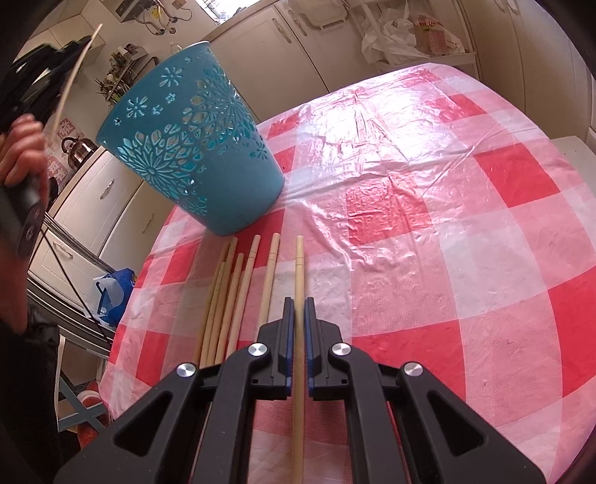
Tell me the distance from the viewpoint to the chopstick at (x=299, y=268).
Roughly 148 millimeters.
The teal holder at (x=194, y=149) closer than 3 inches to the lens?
No
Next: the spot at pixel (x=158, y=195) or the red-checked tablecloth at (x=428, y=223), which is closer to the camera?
That's the red-checked tablecloth at (x=428, y=223).
